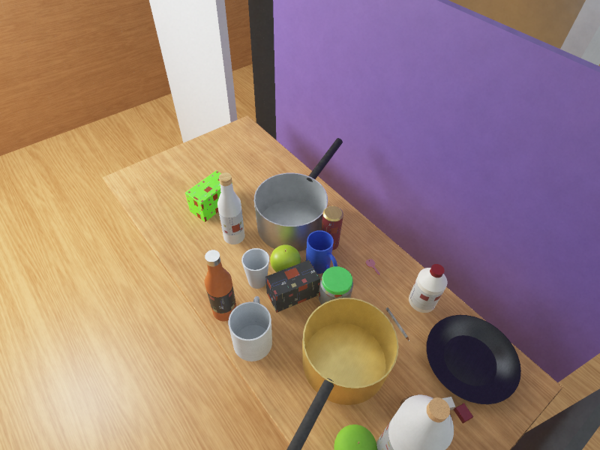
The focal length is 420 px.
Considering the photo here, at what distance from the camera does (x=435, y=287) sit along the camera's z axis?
3.179 feet

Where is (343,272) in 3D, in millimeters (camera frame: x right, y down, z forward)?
(104, 115, 1007)

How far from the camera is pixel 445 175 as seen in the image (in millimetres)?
1102

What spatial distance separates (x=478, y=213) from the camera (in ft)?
3.53

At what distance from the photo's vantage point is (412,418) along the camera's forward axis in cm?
63.8

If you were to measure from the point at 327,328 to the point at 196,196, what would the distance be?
1.676 ft

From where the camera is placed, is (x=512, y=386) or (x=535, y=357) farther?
(x=535, y=357)

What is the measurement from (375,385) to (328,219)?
0.41 meters

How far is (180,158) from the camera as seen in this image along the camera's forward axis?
54.89 inches

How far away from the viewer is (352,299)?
3.077ft

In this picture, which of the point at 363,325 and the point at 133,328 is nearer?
the point at 363,325

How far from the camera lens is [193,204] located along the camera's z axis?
3.912 feet

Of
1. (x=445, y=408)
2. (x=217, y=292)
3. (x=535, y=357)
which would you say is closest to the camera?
(x=445, y=408)

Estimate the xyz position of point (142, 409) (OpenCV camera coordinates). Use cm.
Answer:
(-64.2, 75.2, 170.8)

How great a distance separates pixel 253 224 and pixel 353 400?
1.841ft

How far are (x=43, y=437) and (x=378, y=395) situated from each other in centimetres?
144.8

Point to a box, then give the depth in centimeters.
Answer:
[292,286], 99.7 centimeters

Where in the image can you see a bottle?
[219,287]

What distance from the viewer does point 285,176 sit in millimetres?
1201
